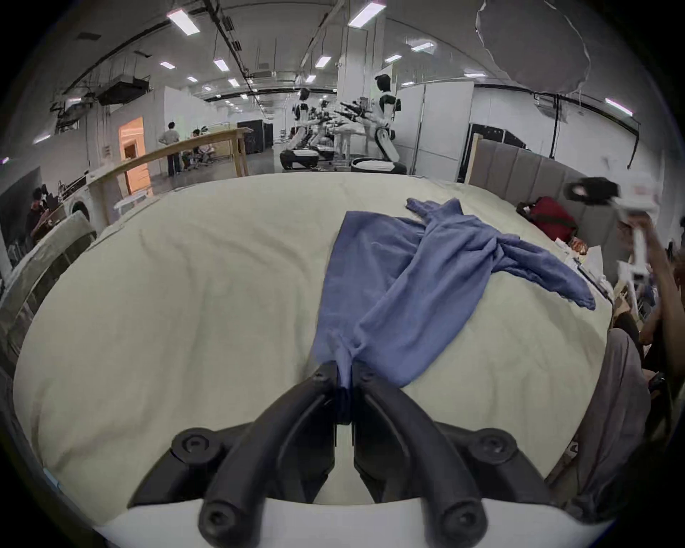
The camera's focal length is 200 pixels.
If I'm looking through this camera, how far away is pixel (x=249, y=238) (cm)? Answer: around 32.7 cm
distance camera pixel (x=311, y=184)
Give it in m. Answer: around 0.653 m
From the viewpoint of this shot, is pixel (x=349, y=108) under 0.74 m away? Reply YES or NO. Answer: NO
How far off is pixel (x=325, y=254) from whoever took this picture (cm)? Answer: around 29.6 cm
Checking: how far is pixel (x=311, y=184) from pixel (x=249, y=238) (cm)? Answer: around 41.3 cm
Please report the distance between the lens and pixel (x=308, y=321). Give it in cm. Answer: around 19.7 cm
